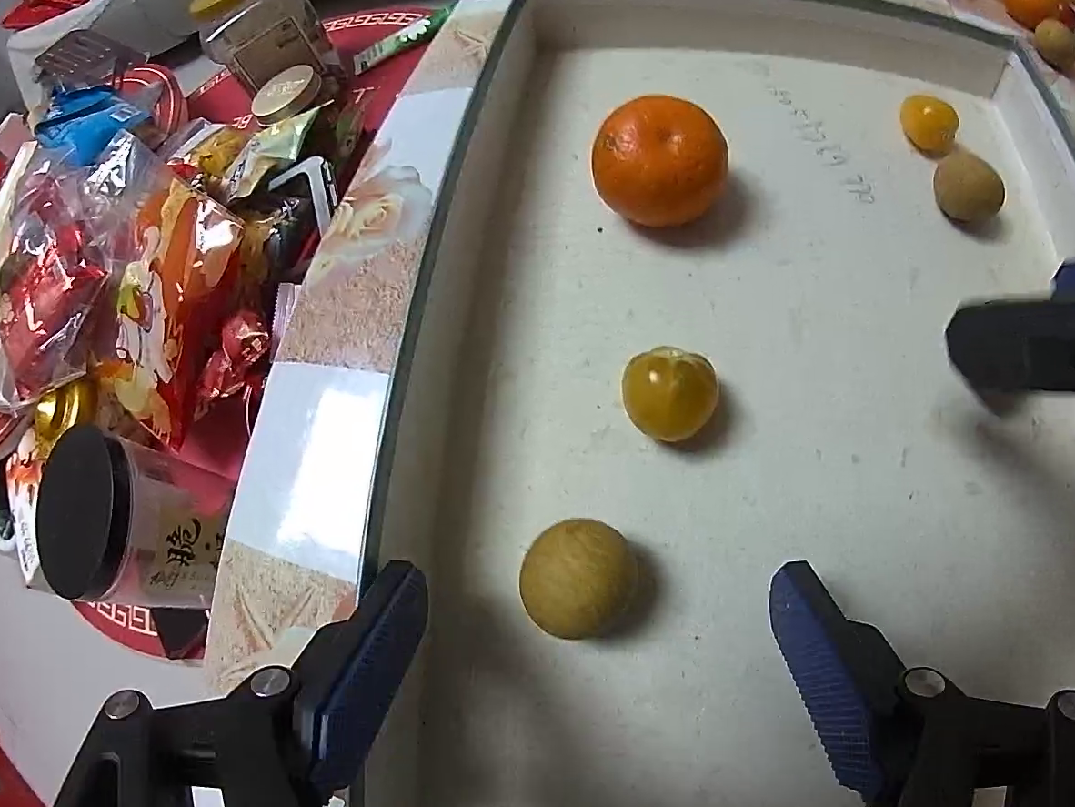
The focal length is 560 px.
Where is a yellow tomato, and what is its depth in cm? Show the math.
Position in the image: (670, 387)
Edge pixels: (621, 382), (715, 407)
Size in pixels = √((715 − 621)² + (407 − 382)²) = 97 px
Physical size ≈ 2.3 cm
Distance from the camera = focal length × physical size / size in pixels = 560 × 2.3 / 97 = 13.3 cm
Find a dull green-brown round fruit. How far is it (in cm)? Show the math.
Position in the image: (579, 571)
Edge pixels: (533, 620), (619, 533)
Size in pixels = √((619 − 533)² + (620 − 533)²) = 122 px
Physical size ≈ 2.7 cm
Distance from the camera = focal length × physical size / size in pixels = 560 × 2.7 / 122 = 12.4 cm
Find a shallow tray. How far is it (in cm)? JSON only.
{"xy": [629, 793], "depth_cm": 11.7}
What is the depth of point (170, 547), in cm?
22.9
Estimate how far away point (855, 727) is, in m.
0.067
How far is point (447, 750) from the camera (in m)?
0.124
